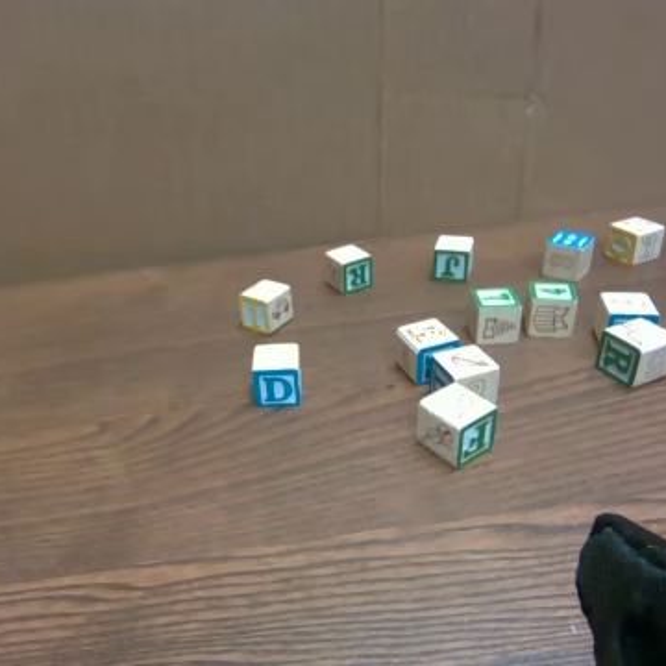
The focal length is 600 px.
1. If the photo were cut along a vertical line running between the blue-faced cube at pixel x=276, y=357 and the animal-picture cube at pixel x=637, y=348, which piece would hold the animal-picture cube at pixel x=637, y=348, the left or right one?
Right
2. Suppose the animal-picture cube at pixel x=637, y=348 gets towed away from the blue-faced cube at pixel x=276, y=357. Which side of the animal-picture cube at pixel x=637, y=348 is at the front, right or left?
Right
